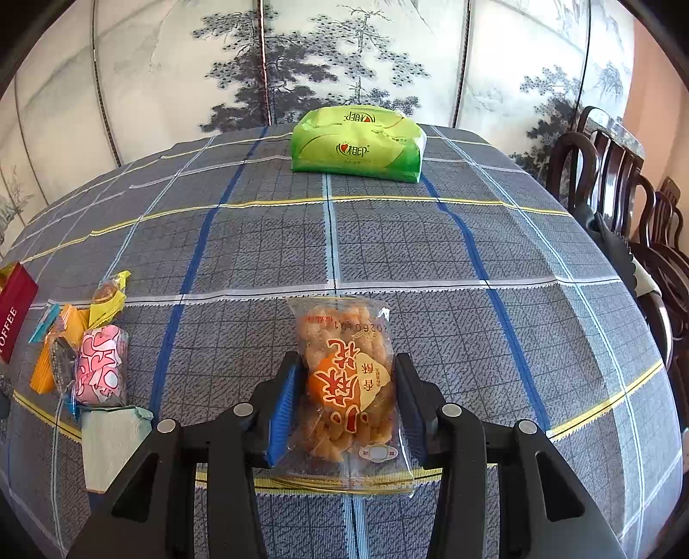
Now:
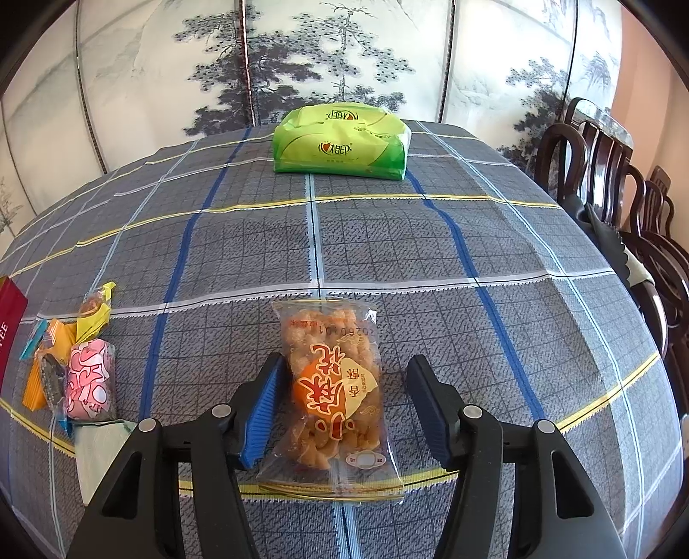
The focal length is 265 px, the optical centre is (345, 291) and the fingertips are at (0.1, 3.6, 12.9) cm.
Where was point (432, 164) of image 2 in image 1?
[446, 169]
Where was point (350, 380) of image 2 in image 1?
[365, 374]
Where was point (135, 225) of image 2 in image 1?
[151, 217]
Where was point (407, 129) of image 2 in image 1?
[423, 133]
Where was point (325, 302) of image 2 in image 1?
[340, 299]
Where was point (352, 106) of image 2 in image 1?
[370, 109]
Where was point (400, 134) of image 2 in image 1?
[416, 138]
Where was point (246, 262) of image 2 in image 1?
[262, 257]
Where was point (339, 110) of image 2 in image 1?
[356, 112]
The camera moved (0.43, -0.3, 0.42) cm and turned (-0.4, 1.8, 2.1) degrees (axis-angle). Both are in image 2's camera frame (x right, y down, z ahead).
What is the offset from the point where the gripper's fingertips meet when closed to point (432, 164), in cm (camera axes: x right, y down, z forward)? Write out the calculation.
Match in image 1: (446, 169)
Lens distortion: too large to triangulate
Depth by eye ≈ 27.7 cm
Right of the camera ≈ 10.3 cm
Down from the camera ≈ -15.1 cm
Offset = (right, down, depth) - fingertips = (10.3, -15.1, 27.7) - (0.1, 3.6, 12.9) = (10.2, -18.7, 14.8) cm
Between the fingers? no
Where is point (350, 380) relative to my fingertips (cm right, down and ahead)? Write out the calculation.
Match in image 1: (365, 374)
Lens distortion: small
Corrected for the turn = (365, 374) rotated by (0.4, -1.8, -2.1) degrees = (360, 371)
Disparity in x = 360 - 350 = 10 px
Pixels from centre = 360 - 345 = 15 px
Depth = (focal length · move right - pixels from centre · move ahead) / disparity = (265 · 0.43 - 15 · 0.42) / 10 = (113.95 - 6.3) / 10 = 107.65 / 10 = 10.8 cm
Right of the camera ≈ 0.2 cm
Down from the camera ≈ 3.8 cm
Offset = (right, down, depth) - fingertips = (0.2, 3.8, 10.8) - (0.1, 3.6, 12.9) = (0.1, 0.2, -2.1) cm
Between the fingers? yes
